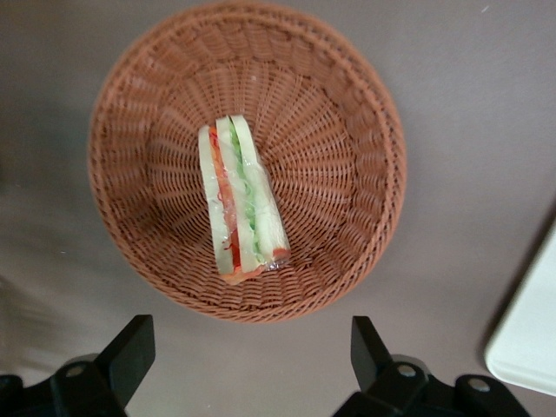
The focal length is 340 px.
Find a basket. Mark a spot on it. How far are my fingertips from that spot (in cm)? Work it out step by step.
Where the fingertips would meet: at (255, 321), depth ≈ 16.3 cm
Basket: at (347, 174), depth ≈ 33.1 cm
Forward = object depth − fingertip depth = 33.1 − 16.3 = 16.8 cm
Right of the fingertips ≈ 7.8 cm
Down from the fingertips ≈ -9.1 cm
Straight-line distance = √(forward² + right² + down²) = √(16.8² + 7.8² + (-9.1)²) = 20.6 cm
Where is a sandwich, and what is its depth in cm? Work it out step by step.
Location: (239, 204)
Edges: (208, 207), (269, 187)
Apparent span = √((269 − 208)² + (207 − 187)²) = 64 px
True span ≈ 5.3 cm
Distance from the camera = focal length × true span / apparent span = 340 × 5.3 / 64 = 28.2 cm
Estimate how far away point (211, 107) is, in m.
0.324
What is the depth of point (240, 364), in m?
0.432
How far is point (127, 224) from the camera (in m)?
0.342
